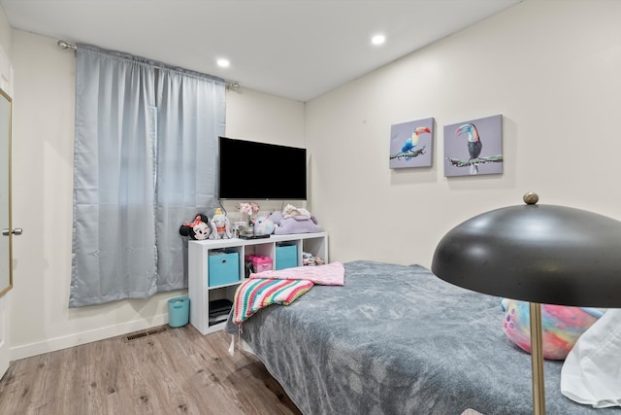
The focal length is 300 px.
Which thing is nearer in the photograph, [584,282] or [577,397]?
[584,282]

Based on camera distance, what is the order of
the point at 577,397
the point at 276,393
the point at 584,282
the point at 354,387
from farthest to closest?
the point at 276,393 > the point at 354,387 > the point at 577,397 > the point at 584,282

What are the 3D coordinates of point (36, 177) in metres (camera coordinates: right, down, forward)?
(-2.12, -0.23, 2.33)

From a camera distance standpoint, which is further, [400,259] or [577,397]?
[400,259]

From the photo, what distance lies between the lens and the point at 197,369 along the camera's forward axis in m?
2.09

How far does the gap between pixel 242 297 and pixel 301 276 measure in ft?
1.32

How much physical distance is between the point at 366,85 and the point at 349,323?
8.28 feet

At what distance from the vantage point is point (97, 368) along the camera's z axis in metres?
2.12

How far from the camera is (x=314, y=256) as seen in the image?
3.66 m

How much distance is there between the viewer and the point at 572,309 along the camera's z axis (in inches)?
41.7

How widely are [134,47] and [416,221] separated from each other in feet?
9.26

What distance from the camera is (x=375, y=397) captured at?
1.12 metres

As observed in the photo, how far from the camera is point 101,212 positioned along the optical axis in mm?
2523

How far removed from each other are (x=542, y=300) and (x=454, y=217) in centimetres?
219

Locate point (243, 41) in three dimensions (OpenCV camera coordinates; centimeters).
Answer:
(-55, -136, 246)

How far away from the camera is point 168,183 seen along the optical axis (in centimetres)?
284

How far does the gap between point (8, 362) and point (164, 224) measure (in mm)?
1378

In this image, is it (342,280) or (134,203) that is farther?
(134,203)

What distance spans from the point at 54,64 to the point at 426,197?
3.22 metres

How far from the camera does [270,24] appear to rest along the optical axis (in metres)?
2.24

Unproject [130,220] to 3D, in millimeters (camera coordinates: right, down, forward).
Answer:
(-1587, 111, 2652)

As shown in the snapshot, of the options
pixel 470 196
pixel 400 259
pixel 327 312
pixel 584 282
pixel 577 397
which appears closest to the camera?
pixel 584 282

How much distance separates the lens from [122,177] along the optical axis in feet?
8.66
